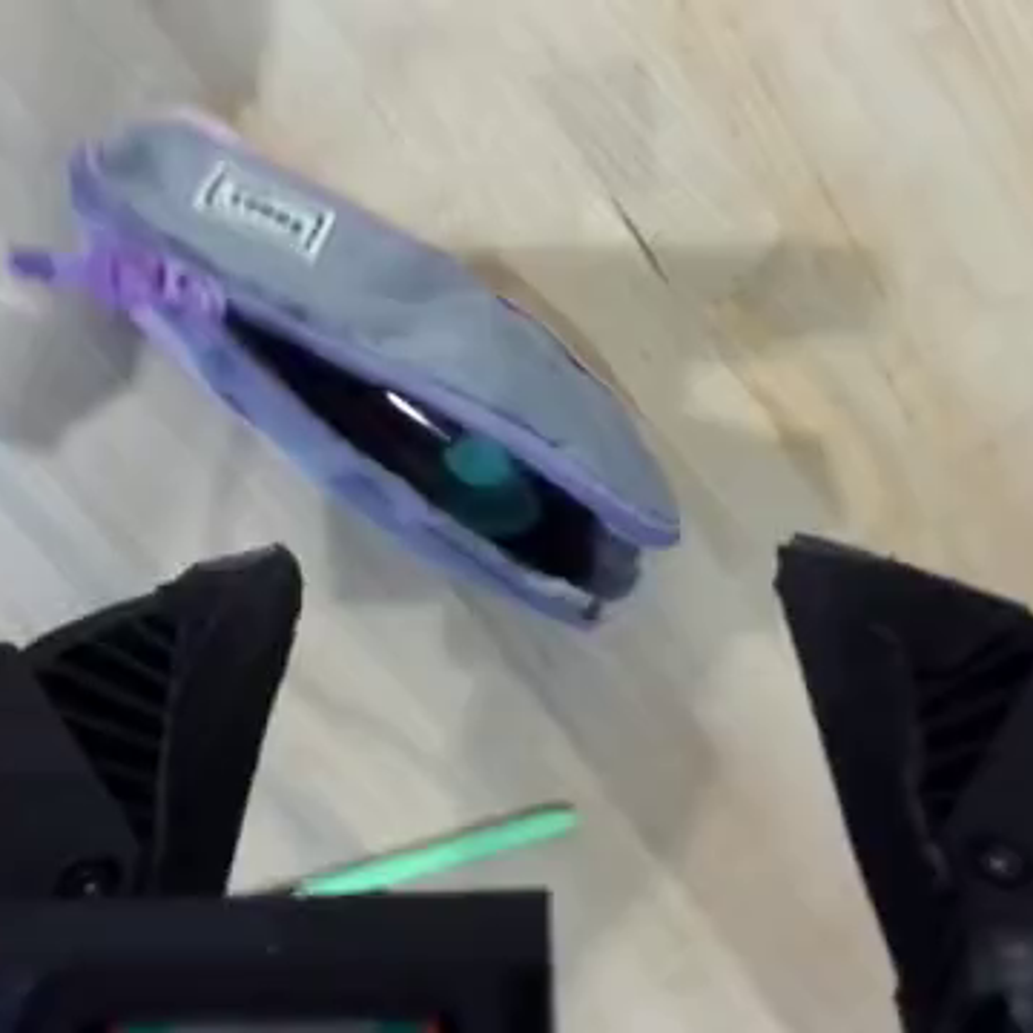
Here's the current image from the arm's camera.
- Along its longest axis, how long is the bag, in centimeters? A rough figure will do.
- 22cm.
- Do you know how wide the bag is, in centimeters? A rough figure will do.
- 8cm.
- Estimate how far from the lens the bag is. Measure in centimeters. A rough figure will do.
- 30cm.
